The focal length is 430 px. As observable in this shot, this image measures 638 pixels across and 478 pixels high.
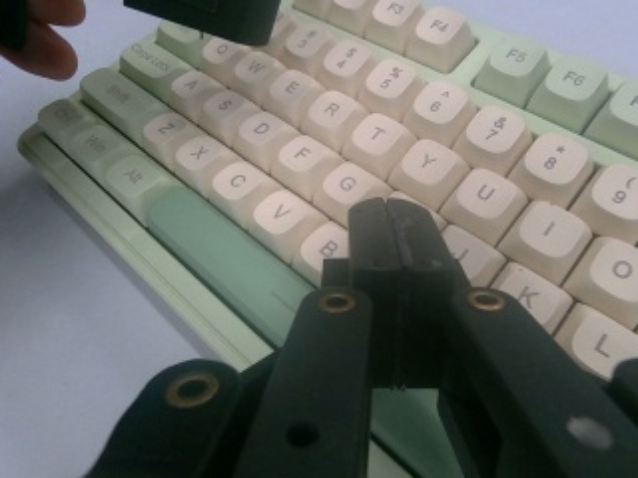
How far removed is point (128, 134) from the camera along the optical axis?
0.521 feet

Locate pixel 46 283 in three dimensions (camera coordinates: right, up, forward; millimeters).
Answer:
(-97, -16, 163)

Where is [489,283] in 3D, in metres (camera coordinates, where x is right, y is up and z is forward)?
(0.042, -0.011, 0.103)

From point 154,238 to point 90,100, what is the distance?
0.224 feet

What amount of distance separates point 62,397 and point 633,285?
16.3cm

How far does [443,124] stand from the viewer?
4.94 inches

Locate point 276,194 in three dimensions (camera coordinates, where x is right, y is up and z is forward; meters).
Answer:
(-0.012, 0.013, 0.128)

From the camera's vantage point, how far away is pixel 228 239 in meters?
0.127

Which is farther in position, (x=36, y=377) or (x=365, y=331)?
(x=36, y=377)

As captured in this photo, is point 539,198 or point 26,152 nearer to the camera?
point 539,198

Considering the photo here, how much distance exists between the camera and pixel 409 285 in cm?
7.5

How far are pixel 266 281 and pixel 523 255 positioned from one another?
0.219ft

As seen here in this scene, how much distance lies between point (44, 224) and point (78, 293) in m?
0.038

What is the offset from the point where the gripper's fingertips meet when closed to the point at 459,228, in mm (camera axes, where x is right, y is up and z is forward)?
(19, 9, 1)

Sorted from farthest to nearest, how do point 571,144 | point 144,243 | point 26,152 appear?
point 26,152
point 144,243
point 571,144

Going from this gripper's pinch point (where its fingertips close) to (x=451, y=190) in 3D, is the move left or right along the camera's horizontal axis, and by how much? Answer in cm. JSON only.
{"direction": "right", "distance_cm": 1.9}

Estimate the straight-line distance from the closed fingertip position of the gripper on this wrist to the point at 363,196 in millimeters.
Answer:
22

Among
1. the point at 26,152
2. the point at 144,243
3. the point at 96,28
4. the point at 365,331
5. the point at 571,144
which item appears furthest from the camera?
the point at 96,28

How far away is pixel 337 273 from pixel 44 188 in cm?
15.5

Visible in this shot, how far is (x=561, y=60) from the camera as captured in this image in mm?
123

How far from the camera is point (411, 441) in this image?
0.301ft

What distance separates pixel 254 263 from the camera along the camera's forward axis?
0.120 meters

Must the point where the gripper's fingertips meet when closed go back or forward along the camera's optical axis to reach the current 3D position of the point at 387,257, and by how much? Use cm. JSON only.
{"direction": "back", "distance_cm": 3.3}

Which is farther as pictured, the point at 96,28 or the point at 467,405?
the point at 96,28

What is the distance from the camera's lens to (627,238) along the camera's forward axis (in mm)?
102

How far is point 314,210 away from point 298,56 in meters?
0.064

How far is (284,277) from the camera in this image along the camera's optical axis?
0.381ft
